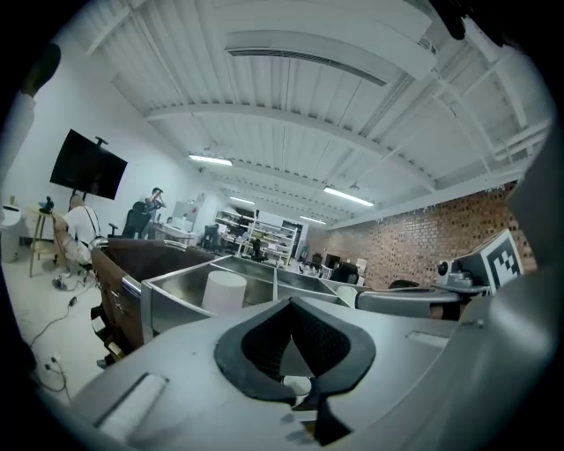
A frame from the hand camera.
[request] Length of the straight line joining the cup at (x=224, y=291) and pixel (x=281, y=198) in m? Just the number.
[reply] 3.91
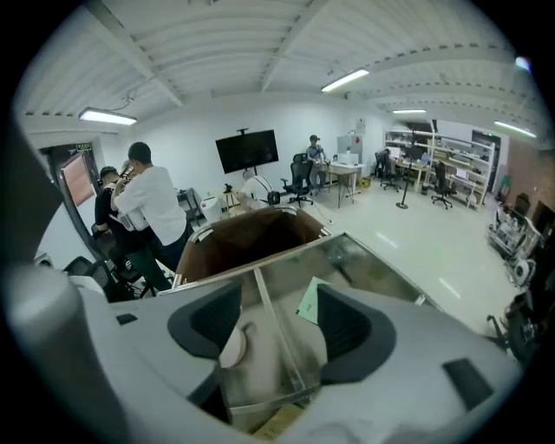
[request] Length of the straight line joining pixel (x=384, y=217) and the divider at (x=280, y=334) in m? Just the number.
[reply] 2.83
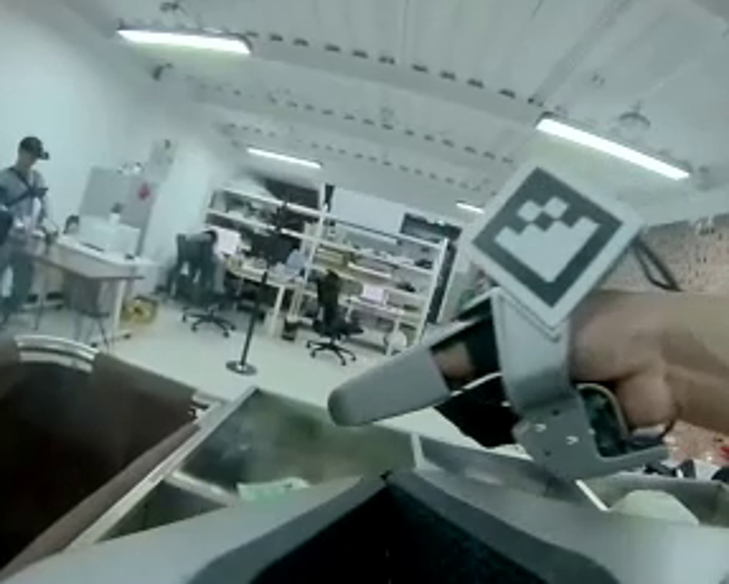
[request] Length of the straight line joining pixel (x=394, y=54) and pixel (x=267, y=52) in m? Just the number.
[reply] 1.08
